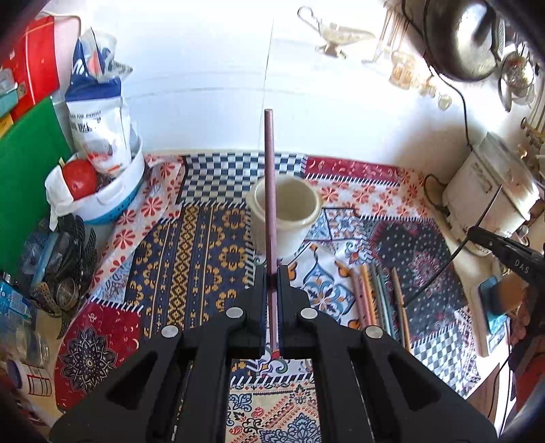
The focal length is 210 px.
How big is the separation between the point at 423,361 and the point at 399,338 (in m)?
0.073

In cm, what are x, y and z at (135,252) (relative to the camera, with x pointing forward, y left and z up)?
(28.0, 21.9, -5.3)

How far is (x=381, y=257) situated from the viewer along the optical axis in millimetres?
333

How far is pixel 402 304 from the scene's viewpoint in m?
0.276

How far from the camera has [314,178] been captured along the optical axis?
16.83 inches

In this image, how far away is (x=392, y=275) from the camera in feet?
1.021

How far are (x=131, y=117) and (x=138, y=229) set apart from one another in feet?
0.717

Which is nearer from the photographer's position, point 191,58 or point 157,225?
point 191,58

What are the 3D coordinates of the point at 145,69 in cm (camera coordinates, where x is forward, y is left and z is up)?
(22.9, 21.0, 24.8)

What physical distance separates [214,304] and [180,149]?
29.8 centimetres

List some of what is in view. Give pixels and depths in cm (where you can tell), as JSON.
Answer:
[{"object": "white cup", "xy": [284, 211], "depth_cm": 29.8}, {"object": "green board", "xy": [23, 177]}, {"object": "long mauve chopstick", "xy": [269, 191]}, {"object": "white-and-blue basket", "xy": [112, 201], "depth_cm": 24.3}]

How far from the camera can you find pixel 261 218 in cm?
24.1

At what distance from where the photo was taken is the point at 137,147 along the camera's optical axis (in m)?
0.297

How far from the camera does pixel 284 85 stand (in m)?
0.293

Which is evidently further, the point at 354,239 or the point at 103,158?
the point at 354,239

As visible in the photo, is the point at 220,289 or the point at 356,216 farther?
the point at 356,216

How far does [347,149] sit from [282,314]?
40.2cm

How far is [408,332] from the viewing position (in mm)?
250
